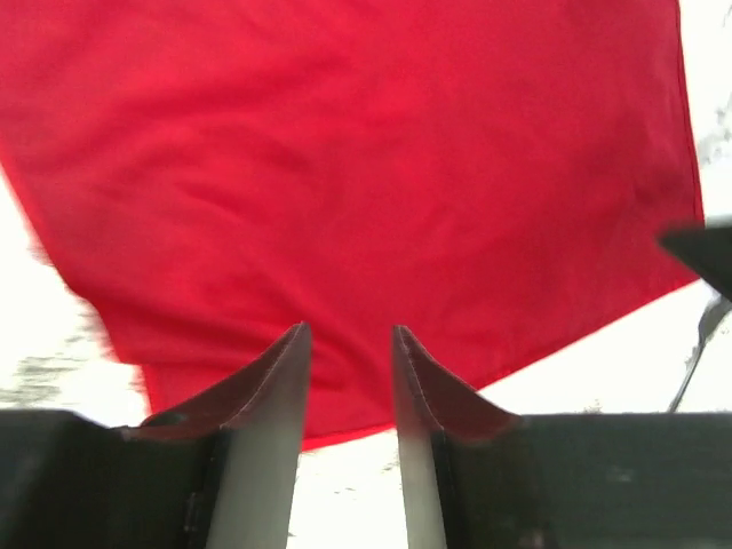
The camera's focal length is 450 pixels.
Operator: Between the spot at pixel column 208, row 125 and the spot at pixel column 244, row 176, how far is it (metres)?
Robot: Roughly 0.03 metres.
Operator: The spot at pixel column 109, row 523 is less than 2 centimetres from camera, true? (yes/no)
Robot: no
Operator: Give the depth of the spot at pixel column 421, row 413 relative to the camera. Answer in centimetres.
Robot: That's 8 centimetres.
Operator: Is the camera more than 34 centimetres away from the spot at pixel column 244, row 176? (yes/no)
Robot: no
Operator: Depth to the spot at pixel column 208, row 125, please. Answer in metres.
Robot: Roughly 0.24 metres.
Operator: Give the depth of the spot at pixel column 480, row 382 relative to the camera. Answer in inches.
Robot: It's roughly 13 inches from the lens.
